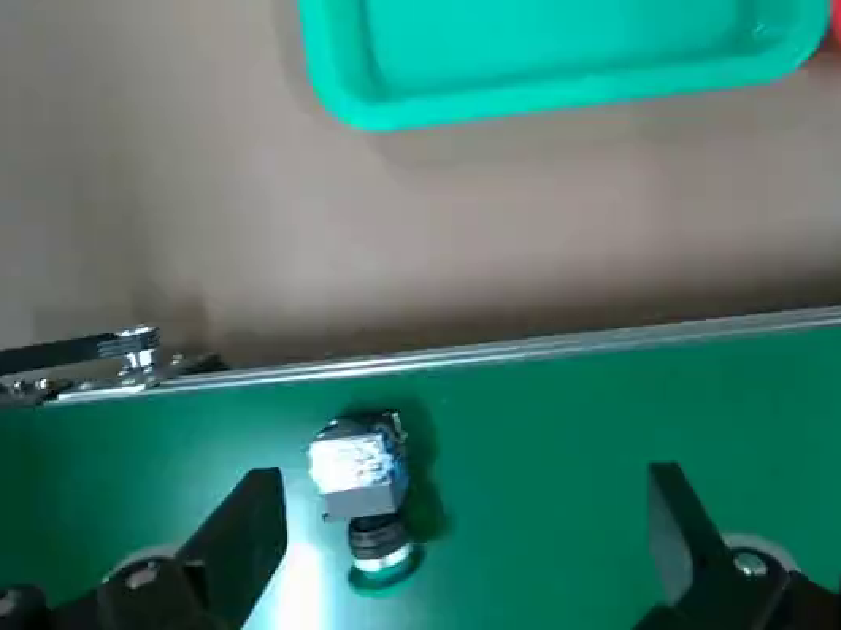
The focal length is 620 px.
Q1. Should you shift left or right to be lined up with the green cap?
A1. left

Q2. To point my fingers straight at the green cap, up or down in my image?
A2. down

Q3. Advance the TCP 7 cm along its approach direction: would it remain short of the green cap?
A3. yes

